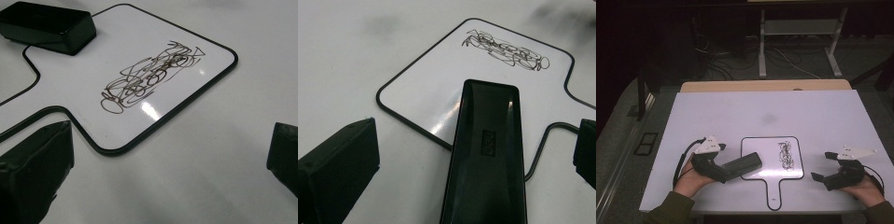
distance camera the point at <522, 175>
about 13.0 centimetres
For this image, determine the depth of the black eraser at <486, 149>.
about 13.9 centimetres
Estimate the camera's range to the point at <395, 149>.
about 17.2 centimetres
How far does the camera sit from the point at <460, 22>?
about 30.5 centimetres
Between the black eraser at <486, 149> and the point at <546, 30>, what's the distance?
about 25.7 centimetres
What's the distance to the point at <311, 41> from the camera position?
about 26.1 centimetres
